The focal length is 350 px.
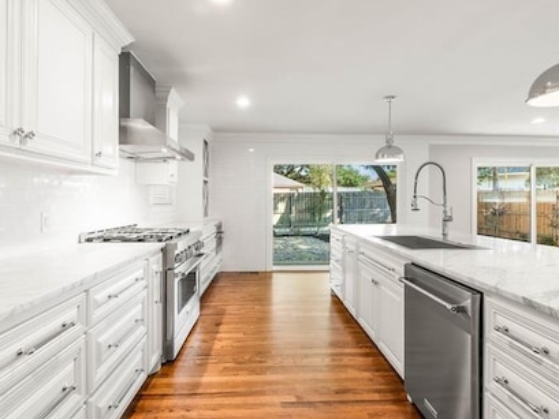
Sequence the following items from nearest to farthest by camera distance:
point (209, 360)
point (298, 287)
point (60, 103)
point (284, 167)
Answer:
point (60, 103) < point (209, 360) < point (298, 287) < point (284, 167)

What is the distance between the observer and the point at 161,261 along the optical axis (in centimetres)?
255

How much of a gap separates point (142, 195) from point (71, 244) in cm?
159

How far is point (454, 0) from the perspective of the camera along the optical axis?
1.93m

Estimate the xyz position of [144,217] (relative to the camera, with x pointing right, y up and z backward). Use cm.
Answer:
(-154, -9, -402)

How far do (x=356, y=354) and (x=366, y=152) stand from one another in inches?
164

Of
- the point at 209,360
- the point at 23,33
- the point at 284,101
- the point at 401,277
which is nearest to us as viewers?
the point at 23,33

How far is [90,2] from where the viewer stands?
73.3 inches

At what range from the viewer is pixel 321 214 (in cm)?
637

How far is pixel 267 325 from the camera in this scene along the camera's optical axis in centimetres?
349

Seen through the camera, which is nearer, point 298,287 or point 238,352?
point 238,352

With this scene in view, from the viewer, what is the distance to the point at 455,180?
6622 mm

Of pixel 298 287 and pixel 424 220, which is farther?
pixel 424 220

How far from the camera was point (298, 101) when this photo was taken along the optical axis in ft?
13.4

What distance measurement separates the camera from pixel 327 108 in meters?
4.42

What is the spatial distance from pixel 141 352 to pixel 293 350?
123 cm

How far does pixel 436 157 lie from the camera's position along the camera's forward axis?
6601 millimetres

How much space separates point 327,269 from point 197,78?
408cm

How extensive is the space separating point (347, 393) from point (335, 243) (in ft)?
7.42

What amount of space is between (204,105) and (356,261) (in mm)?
2557

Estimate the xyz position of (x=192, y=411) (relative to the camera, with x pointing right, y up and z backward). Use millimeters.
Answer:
(-508, -1173, -2100)

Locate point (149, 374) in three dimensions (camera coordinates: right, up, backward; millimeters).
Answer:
(-878, -1115, -2434)

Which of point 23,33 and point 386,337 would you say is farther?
point 386,337
